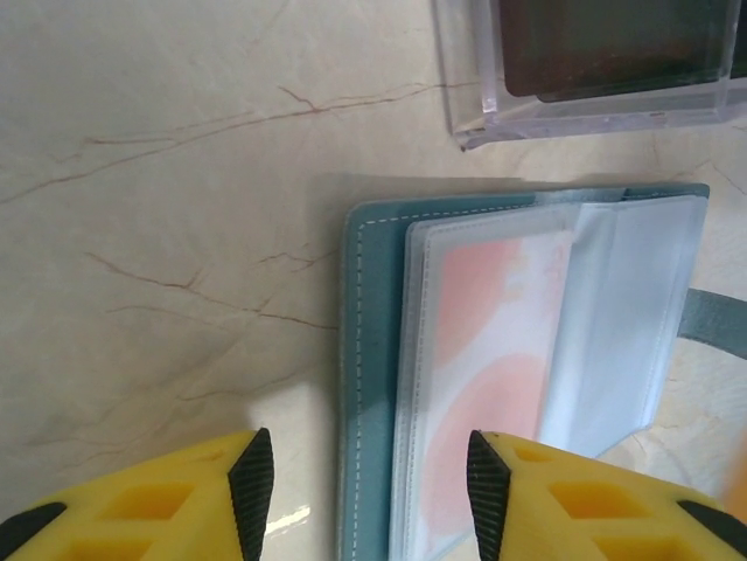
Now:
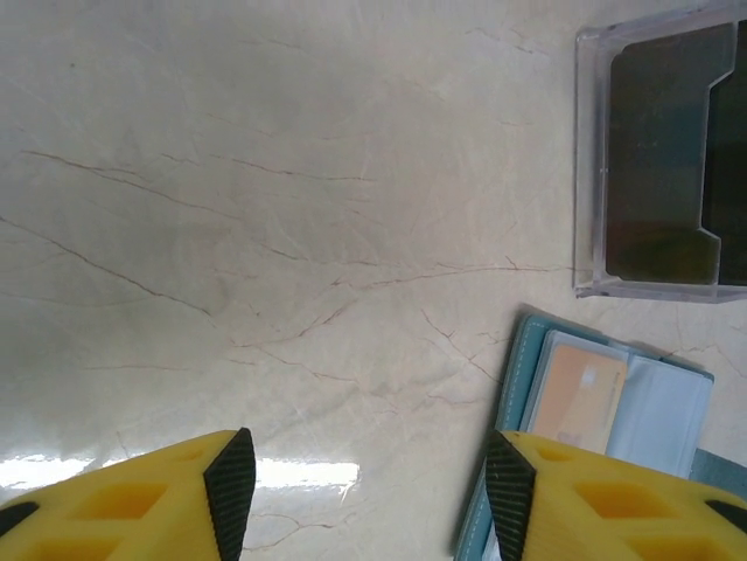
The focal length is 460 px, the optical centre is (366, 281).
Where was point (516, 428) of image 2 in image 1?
[382, 395]
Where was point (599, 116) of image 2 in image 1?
out of view
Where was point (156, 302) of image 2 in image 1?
out of view
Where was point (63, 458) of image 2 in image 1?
out of view
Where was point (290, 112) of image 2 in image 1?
out of view
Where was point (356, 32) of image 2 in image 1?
out of view
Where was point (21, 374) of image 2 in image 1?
out of view
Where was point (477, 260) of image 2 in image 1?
[204, 110]
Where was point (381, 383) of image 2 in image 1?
[49, 420]
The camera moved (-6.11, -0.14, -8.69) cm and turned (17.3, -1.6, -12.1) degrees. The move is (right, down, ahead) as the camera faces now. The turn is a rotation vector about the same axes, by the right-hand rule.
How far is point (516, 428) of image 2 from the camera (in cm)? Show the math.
Match in image 1: (382, 395)
Lens distortion: small
Without the rotation = (382, 395) rotated by (-17.3, 1.6, 12.1) degrees = (354, 561)
Shift in x = 354 - 516 = -162 px
Pixels from centre = 354 - 366 = -12 px
Depth = (focal length * move right - pixels from centre * move ahead) / shift = (460 * (-6.11) - (-12) * (-8.69)) / (-162) = (-2810.6 - 104.28) / (-162) = -2914.88 / (-162) = 18.0 cm
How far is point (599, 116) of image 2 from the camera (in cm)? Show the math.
Match in image 1: out of view, so can't triangulate
Estimated depth: about 18.9 cm
